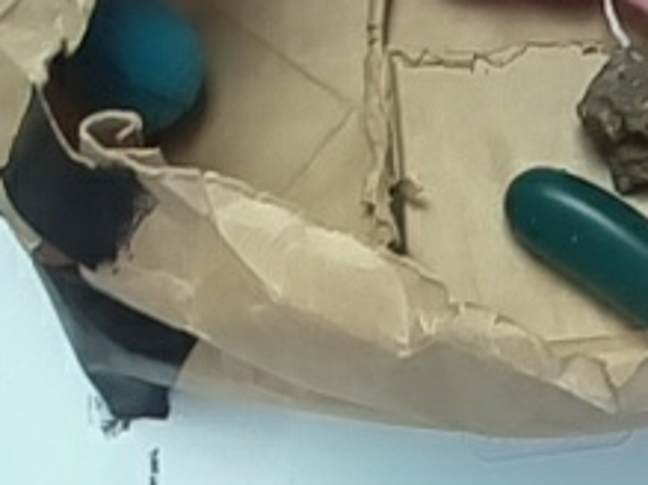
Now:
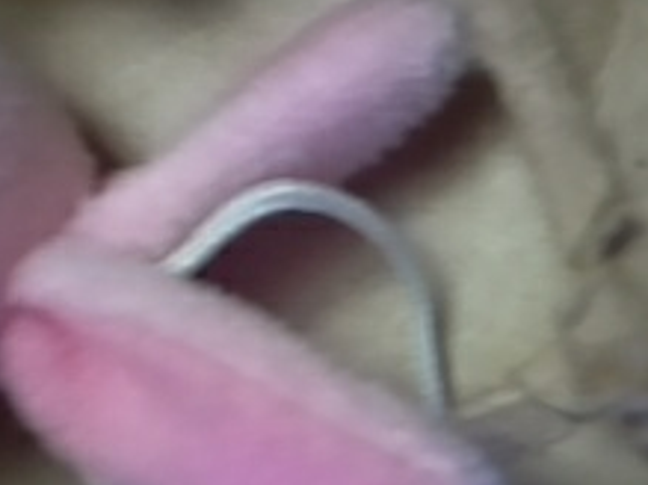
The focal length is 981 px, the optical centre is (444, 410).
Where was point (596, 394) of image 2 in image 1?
out of view
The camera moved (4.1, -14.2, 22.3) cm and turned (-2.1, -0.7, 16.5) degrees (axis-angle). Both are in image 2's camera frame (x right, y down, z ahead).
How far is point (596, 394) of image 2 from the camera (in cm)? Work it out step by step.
Match in image 1: out of view, so can't triangulate
Depth ≈ 7.0 cm
